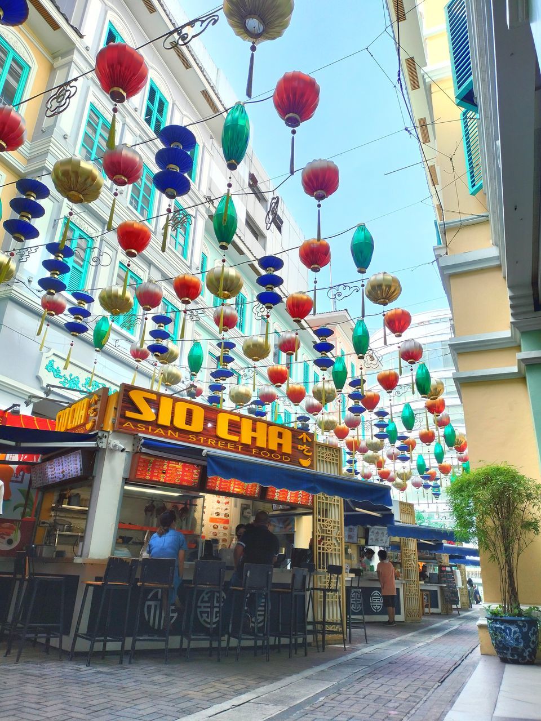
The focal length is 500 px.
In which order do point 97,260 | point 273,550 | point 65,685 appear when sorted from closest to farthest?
1. point 65,685
2. point 273,550
3. point 97,260

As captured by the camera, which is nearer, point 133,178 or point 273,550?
point 133,178

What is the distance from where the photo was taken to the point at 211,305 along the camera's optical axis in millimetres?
20391

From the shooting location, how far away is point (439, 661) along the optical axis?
7.21 metres

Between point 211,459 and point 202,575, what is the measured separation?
1551 mm

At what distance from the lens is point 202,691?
482 cm

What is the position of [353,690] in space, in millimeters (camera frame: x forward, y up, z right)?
(5152, -3402, 855)

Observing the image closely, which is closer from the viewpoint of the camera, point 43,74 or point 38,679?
point 38,679

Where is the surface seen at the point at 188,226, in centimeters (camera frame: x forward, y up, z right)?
(1938, 518, -317)

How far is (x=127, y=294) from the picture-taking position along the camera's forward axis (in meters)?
8.99

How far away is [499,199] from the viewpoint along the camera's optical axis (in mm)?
5777

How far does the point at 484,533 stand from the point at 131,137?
15.2 metres

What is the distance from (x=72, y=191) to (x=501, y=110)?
16.8 feet

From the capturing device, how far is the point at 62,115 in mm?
13680

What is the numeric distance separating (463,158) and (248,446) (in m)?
6.62

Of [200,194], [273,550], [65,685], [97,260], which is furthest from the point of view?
[200,194]

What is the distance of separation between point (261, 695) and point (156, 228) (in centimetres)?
1446

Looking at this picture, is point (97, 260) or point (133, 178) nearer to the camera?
point (133, 178)

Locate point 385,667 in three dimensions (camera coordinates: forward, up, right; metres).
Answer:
(6.64, -4.07, 1.53)

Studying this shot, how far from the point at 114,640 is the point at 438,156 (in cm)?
942

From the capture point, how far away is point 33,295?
12.1 m

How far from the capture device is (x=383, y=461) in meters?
21.6

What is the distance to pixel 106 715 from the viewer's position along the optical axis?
3.98 metres
